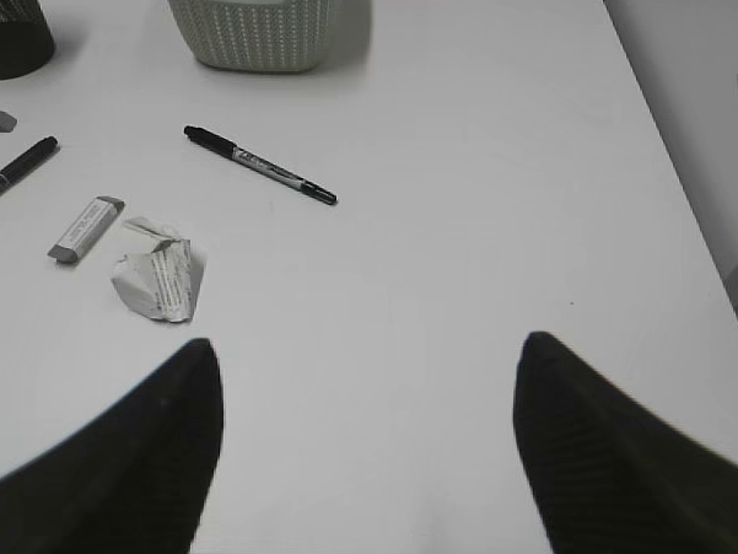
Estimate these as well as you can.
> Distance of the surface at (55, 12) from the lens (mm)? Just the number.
573
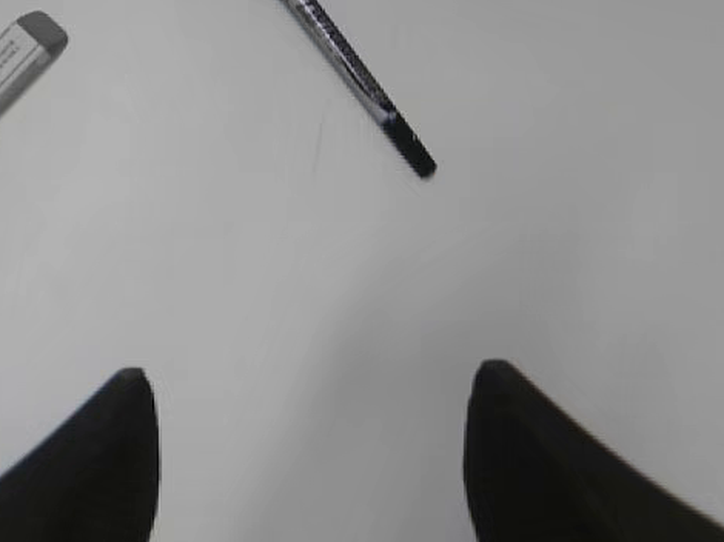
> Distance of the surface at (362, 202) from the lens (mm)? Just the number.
304
